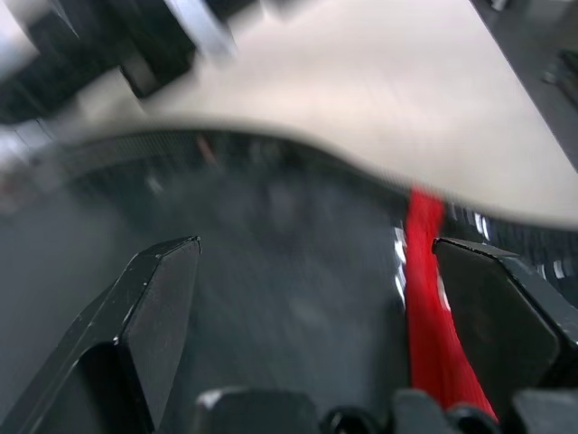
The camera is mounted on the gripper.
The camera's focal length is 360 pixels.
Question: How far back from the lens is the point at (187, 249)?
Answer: Looks like 9.2 centimetres.

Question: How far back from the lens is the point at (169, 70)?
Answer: Looks like 14.5 centimetres.

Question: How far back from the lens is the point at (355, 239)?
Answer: Looks like 14.7 centimetres.

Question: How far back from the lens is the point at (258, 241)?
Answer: Looks like 14.3 centimetres.

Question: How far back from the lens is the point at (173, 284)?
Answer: Looks like 7.9 centimetres.

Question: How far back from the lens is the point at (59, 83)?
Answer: Looks like 14.3 centimetres.

